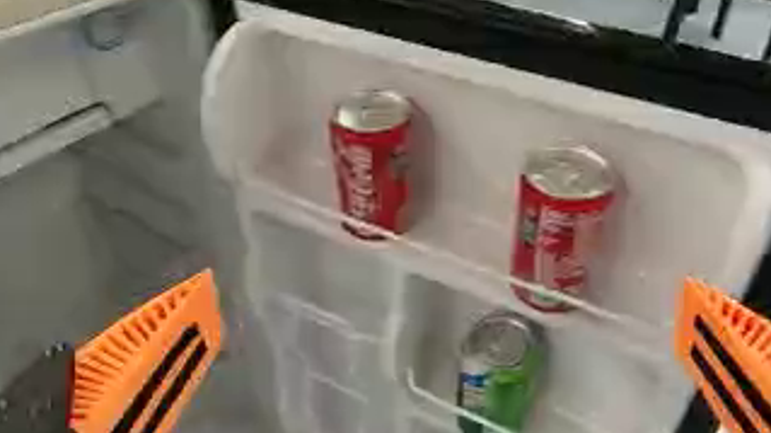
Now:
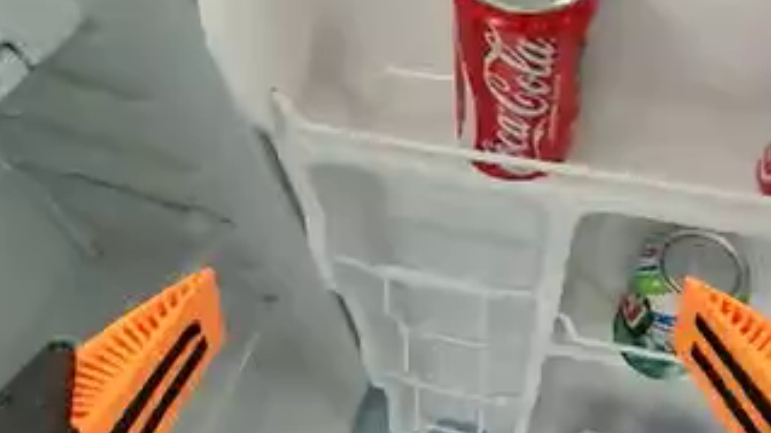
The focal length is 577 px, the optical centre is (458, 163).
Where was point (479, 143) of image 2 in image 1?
[343, 209]
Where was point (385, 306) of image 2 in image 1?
[294, 340]
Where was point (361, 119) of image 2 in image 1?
[291, 189]
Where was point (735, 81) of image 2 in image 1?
[503, 202]
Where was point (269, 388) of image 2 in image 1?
out of view
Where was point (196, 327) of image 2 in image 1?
on the gripper
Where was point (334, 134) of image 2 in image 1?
[263, 188]
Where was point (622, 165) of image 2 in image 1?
[436, 246]
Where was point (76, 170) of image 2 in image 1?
[121, 207]
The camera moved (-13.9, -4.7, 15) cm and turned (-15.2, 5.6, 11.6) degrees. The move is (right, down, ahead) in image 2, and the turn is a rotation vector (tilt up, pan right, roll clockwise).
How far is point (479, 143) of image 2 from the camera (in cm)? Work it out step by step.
Match in image 1: (343, 209)
Lens distortion: small
With the camera's turn undone = (343, 209) rotated by (15.2, -5.6, -11.6) degrees = (278, 84)
Parallax in x = 278 - 479 = -201 px
Pixels from centre = 278 - 458 = -180 px
Depth = (focal length × move right - pixels from centre × move ahead) / parallax = (577 × (-13.9) - (-180) × 15) / (-201) = (-8020.3 - (-2700)) / (-201) = -5320.3 / (-201) = 26.5 cm
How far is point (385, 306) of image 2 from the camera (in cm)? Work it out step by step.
Match in image 1: (294, 340)
Lens distortion: small
With the camera's turn undone = (294, 340) rotated by (15.2, -5.6, -11.6) degrees = (265, 219)
Parallax in x = 265 - 385 = -120 px
Pixels from centre = 265 - 458 = -193 px
Depth = (focal length × move right - pixels from centre × move ahead) / parallax = (577 × (-13.9) - (-193) × 15) / (-120) = (-8020.3 - (-2895)) / (-120) = -5125.3 / (-120) = 42.7 cm
